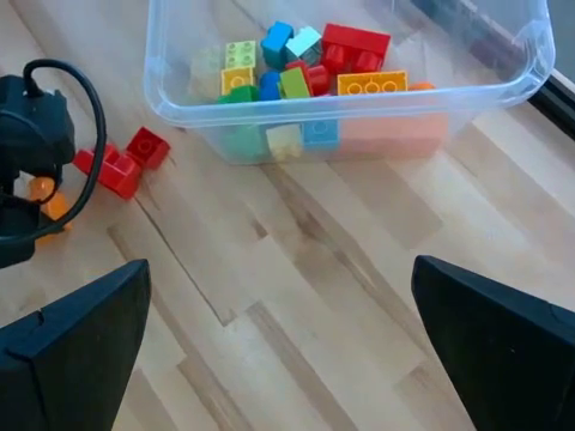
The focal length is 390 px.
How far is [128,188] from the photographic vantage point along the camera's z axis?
15.11 inches

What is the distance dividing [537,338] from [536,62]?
224 millimetres

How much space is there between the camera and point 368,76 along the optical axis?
1.244ft

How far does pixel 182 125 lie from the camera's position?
0.251 meters

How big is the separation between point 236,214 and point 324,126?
0.451 feet

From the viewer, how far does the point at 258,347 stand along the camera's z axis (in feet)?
1.165

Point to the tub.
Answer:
[174, 101]

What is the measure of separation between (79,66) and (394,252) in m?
0.410

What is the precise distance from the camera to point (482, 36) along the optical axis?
40.9 centimetres

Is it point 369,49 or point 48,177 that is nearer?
point 48,177

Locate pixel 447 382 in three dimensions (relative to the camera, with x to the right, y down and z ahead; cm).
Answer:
(13.4, 14.1, 33.8)

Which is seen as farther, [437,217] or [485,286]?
[437,217]

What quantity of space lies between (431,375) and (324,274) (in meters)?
0.123

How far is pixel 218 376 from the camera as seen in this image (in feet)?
1.153

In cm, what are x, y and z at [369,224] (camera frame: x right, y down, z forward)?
(7.6, 0.8, 37.4)

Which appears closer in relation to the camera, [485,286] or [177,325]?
[485,286]

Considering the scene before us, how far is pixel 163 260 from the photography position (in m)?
0.380

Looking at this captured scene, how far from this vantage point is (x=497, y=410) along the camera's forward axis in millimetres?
81
